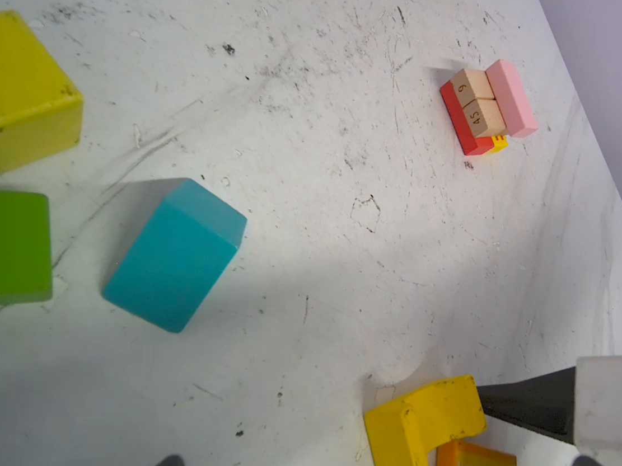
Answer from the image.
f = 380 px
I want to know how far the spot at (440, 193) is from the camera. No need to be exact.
11 in.

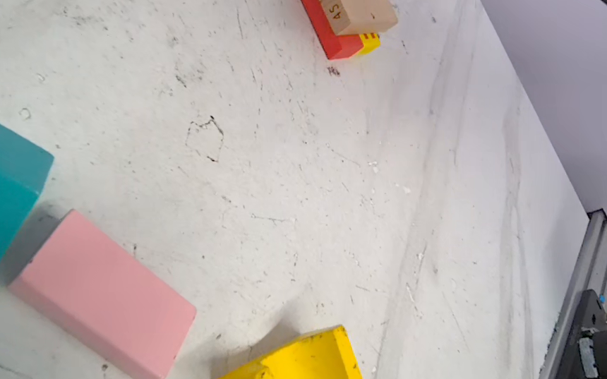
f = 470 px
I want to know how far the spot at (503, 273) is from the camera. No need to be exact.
17 in.

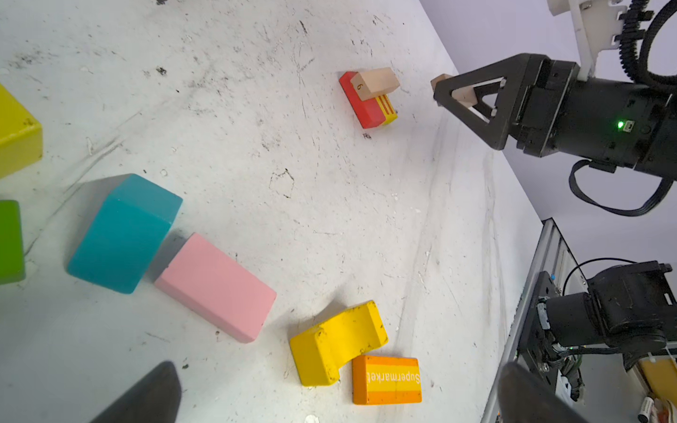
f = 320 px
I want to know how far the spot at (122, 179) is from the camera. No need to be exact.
7 in.

